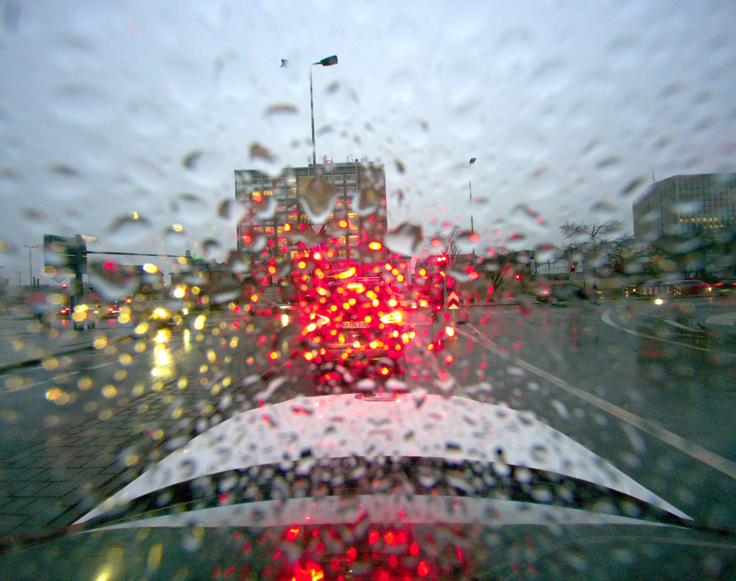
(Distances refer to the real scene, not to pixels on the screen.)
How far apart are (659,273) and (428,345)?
178 feet

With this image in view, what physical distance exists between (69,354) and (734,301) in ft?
93.5

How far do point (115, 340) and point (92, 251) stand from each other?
12.3 metres

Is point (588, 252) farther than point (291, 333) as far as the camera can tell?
Yes

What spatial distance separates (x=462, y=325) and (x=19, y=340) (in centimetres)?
2139

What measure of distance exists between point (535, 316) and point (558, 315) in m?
1.15

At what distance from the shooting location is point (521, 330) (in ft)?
31.1

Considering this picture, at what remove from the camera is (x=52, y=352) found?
8.79 meters

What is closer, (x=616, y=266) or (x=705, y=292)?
(x=705, y=292)

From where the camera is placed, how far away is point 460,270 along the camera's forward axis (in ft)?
50.5

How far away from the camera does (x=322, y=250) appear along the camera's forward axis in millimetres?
12763

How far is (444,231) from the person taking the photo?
40.6 ft

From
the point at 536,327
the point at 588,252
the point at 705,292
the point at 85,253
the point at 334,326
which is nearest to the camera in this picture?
the point at 334,326

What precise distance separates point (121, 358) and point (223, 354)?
2.84 m

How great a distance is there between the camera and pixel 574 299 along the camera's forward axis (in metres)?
19.8

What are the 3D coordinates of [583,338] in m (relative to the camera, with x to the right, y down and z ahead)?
(5.96, 1.39, 7.82)

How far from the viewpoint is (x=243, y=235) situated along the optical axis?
78.5 metres

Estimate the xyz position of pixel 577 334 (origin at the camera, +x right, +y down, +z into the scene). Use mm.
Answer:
(6375, 1398, 8600)

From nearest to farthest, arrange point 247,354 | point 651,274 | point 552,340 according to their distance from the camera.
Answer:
point 247,354 < point 552,340 < point 651,274

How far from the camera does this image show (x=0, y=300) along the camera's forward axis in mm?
77892

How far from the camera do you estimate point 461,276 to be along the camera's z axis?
40.6 ft

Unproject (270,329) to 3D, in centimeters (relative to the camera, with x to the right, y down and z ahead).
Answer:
(-451, 175, 1205)
